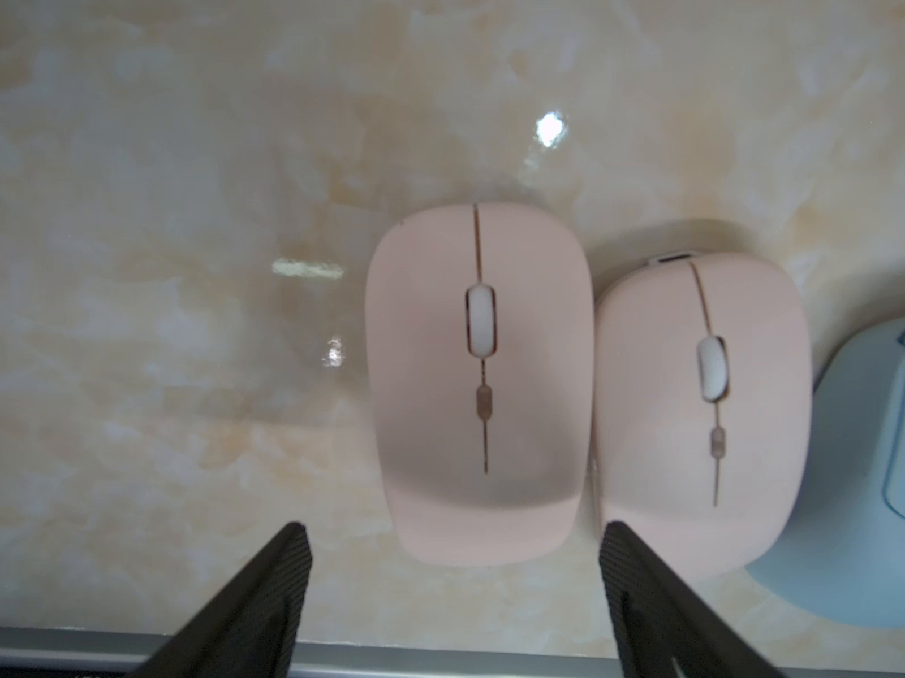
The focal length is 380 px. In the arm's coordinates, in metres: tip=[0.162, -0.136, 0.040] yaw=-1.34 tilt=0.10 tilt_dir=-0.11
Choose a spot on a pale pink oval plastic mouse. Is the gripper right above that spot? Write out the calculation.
Pale pink oval plastic mouse: pixel (483, 460)
Going straight down, the gripper lands at: (457, 514)
Gap right in the picture ≈ 0.007 m
Gap up in the picture ≈ 0.018 m
Picture right, in the arm's axes = (cos(yaw), sin(yaw)) = (cos(-1.34), sin(-1.34)) = (0.229, -0.973)
Picture up, in the arm's axes = (-sin(yaw), cos(yaw)) = (0.973, 0.229)
Move = gap right × picture right + gap up × picture up = 0.007 × (0.229, -0.973) + 0.018 × (0.973, 0.229) = (0.019, -0.003) m
Goal = tip + move = (0.162, -0.136) + (0.019, -0.003) = (0.181, -0.139) m
Distance to move = √(0.019² + (-0.003)²) = 0.019 m
Lined up (within 0.02 m)? 0.019 < 0.02, so yes
